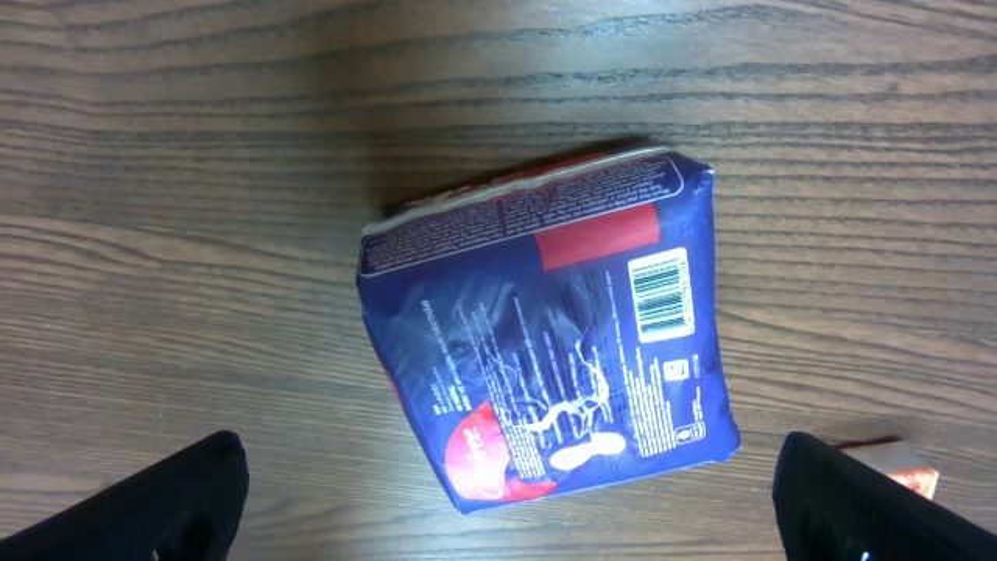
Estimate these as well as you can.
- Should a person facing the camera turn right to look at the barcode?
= no
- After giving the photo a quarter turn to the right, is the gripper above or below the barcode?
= above
